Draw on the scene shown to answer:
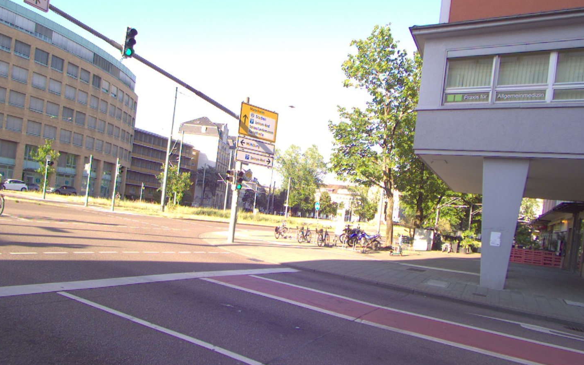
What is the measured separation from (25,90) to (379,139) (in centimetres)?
5656

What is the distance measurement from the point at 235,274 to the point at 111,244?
4358 mm

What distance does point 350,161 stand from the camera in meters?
27.9

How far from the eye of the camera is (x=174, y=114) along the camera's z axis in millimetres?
38142

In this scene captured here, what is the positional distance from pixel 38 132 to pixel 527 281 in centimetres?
6689

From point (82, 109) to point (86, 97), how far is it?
2397 millimetres

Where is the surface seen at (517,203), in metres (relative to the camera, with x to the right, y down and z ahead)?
(6.98, 0.67, 13.09)

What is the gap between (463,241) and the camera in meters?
35.4

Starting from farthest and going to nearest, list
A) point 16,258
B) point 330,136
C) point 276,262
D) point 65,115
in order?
point 65,115 > point 330,136 > point 276,262 > point 16,258

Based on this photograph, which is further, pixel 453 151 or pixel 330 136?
pixel 330 136

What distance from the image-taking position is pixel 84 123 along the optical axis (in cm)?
6926

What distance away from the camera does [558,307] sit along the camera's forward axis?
36.0ft

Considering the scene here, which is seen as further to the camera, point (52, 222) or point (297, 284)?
point (52, 222)

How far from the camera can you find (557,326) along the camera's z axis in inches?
361

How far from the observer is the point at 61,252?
8.87 metres

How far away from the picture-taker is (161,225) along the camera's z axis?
2250 centimetres

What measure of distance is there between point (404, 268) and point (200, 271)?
33.4ft

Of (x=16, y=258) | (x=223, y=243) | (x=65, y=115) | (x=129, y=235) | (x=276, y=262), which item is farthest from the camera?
(x=65, y=115)

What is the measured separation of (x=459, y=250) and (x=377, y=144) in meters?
15.3

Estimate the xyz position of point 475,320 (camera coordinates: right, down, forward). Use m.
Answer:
(3.79, 2.75, 8.47)

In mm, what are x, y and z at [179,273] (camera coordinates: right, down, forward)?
(-2455, 1890, 8562)

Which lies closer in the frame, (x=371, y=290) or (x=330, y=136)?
(x=371, y=290)

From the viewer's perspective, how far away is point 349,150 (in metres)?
27.2
